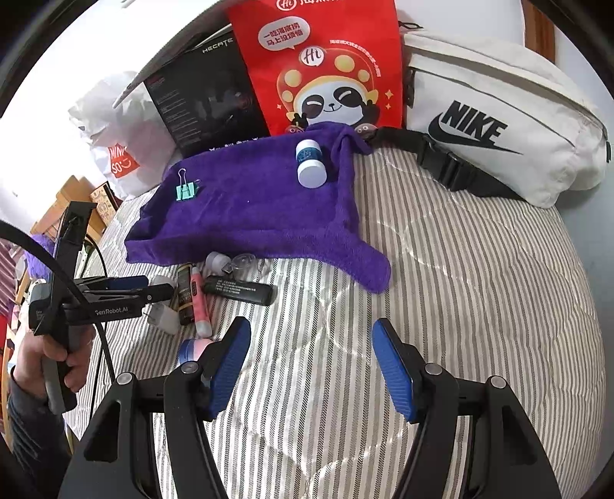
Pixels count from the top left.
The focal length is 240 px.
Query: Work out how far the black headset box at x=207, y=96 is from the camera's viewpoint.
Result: About 31 centimetres
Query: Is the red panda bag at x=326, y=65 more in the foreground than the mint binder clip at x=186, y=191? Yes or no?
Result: Yes
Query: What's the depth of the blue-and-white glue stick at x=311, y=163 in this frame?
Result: About 27 centimetres
